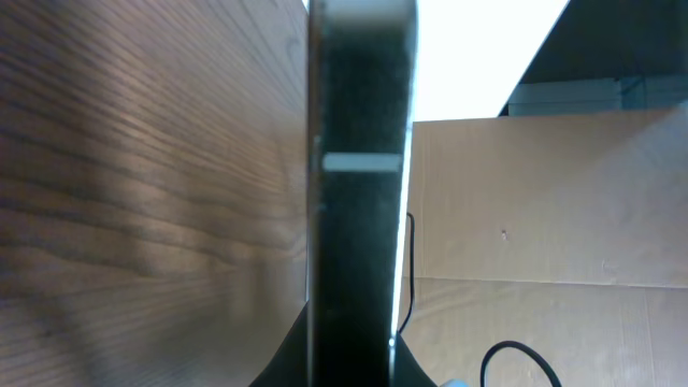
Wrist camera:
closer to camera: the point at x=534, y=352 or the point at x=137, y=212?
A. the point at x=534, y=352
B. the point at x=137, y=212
B
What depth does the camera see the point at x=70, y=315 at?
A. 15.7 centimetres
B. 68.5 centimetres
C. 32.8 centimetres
A
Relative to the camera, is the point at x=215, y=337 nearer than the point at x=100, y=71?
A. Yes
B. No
B
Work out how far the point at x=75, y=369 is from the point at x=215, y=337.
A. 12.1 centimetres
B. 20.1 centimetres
A
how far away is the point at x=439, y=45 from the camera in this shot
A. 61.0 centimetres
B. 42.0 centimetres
A
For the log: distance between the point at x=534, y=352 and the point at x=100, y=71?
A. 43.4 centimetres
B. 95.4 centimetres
B
